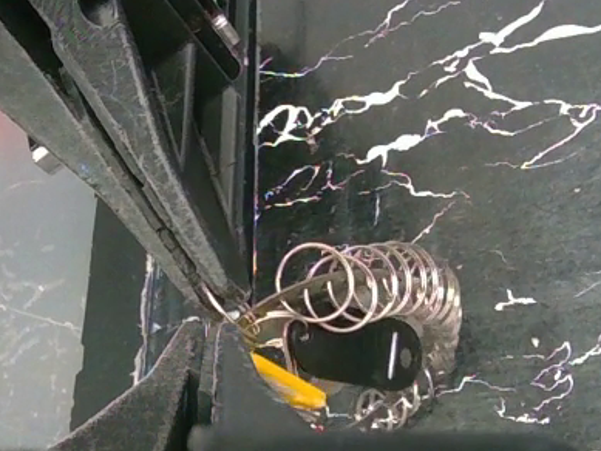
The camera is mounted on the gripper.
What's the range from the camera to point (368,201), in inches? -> roughly 13.6 inches
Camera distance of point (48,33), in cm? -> roughly 16.7 centimetres
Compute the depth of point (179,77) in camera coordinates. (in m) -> roughly 0.191 metres
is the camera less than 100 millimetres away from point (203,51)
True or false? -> false
